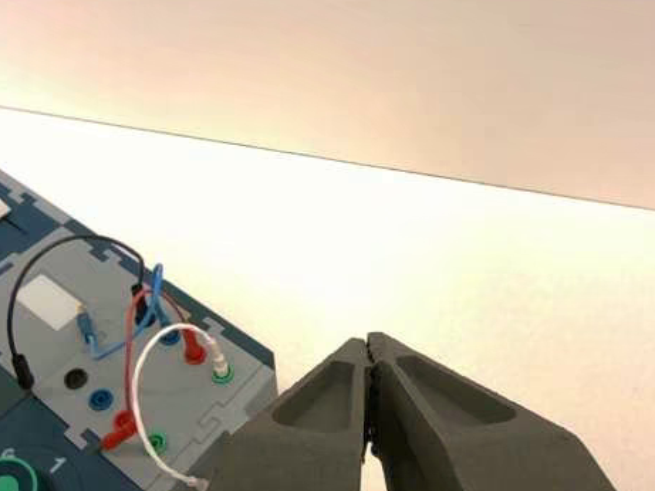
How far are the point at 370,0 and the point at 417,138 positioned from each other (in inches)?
5.59

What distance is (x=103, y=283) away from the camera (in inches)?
16.39

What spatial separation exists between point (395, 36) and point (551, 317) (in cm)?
27.5

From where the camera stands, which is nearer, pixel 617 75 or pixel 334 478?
pixel 334 478

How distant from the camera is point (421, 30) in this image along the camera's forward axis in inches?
20.30

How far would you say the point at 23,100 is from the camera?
68.3 centimetres

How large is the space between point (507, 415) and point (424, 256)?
1.506 feet

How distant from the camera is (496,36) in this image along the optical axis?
19.80 inches

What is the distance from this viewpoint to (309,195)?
1.966ft

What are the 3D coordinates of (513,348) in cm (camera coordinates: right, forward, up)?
(14.9, 48.2, -8.3)

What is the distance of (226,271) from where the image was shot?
53.4 cm

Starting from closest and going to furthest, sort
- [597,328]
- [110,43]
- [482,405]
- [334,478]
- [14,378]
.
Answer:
[334,478]
[482,405]
[14,378]
[597,328]
[110,43]

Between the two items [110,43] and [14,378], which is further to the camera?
[110,43]

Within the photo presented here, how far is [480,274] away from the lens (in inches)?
20.95

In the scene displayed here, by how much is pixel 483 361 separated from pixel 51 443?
12.22 inches

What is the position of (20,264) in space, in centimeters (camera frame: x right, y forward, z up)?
(-21.6, 42.6, -1.4)

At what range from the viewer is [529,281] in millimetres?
528

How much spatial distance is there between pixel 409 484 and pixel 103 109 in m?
0.65

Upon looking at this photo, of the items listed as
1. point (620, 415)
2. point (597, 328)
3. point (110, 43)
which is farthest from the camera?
point (110, 43)

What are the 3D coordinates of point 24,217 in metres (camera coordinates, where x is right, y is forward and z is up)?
(-0.228, 0.456, 0.021)

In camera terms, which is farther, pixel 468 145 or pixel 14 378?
pixel 468 145

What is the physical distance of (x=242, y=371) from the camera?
370 mm

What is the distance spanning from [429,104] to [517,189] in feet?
0.43
